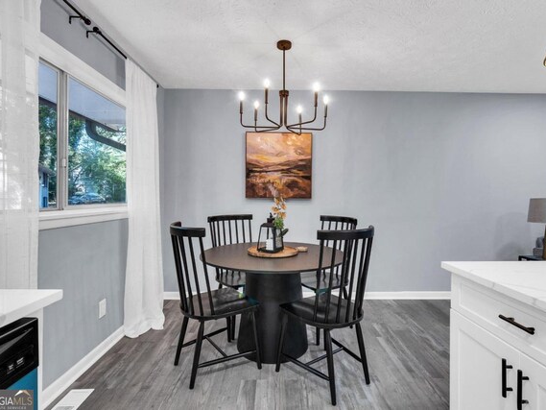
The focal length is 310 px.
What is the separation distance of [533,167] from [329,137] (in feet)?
8.21

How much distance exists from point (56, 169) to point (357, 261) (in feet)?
10.2

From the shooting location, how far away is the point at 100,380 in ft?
6.69

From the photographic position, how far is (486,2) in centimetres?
196

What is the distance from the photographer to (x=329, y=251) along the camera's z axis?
2322 mm

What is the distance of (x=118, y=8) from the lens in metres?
2.10

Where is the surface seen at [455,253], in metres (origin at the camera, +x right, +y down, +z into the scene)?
(2.21, 0.58, 3.67)

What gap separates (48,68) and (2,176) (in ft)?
3.08

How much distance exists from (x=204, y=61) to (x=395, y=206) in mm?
2649

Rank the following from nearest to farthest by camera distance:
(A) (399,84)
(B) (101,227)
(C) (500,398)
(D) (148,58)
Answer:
(C) (500,398)
(B) (101,227)
(D) (148,58)
(A) (399,84)

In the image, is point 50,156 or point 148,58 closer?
point 50,156

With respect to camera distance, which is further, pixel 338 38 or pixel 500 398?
pixel 338 38

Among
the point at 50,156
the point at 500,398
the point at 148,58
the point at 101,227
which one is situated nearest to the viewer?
the point at 500,398

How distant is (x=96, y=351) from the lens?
2.31 m

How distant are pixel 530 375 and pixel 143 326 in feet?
8.96

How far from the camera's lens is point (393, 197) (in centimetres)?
368

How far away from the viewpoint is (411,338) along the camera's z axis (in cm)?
263

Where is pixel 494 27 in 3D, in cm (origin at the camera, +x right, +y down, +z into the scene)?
(164, -132, 224)

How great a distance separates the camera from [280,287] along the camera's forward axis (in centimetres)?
219

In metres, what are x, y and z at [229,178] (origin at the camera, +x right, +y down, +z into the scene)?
(-0.51, -0.32, 3.67)

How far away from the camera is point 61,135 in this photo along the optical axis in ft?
6.77

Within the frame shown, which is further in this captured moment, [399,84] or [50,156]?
[399,84]

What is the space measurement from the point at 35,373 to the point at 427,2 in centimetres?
264
